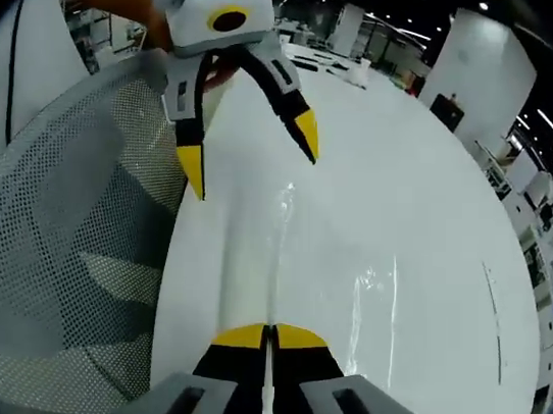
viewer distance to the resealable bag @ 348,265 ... 228 millimeters
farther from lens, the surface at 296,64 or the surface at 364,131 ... the surface at 296,64
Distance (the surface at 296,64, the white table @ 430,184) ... 654 millimeters
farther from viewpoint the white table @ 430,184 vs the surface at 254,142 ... the white table @ 430,184
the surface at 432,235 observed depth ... 297 millimeters
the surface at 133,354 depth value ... 132 millimeters
